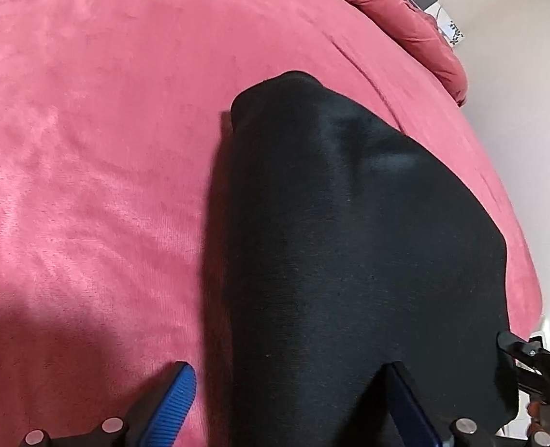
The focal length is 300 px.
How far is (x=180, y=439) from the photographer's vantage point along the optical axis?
10.1 cm

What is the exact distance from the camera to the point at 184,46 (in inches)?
8.16

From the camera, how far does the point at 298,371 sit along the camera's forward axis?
102mm

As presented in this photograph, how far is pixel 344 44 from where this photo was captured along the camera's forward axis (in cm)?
45.3

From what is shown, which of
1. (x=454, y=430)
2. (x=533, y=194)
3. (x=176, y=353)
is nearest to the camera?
(x=454, y=430)

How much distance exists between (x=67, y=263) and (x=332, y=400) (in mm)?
133

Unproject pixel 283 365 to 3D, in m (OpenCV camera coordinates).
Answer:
(0.003, 0.054, 0.103)

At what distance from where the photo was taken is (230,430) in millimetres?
114

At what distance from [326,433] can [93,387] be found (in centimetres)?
10.1

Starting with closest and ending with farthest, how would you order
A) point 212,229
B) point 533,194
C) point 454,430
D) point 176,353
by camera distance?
point 454,430 → point 176,353 → point 212,229 → point 533,194

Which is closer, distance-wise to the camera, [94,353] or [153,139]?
[94,353]

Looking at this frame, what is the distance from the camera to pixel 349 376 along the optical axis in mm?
110

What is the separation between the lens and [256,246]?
12.7cm

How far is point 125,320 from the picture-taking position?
0.380ft

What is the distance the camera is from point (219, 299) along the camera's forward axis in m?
0.14

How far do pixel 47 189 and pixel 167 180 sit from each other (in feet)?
0.22

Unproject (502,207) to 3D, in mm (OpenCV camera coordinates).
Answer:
(761, -97, 781)

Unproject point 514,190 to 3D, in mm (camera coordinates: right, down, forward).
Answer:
(1429, -290, 1351)

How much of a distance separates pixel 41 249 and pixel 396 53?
101.3cm

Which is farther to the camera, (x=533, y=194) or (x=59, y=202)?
(x=533, y=194)

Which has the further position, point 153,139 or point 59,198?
point 153,139

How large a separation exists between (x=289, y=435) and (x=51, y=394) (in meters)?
0.10

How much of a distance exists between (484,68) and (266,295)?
2494 millimetres
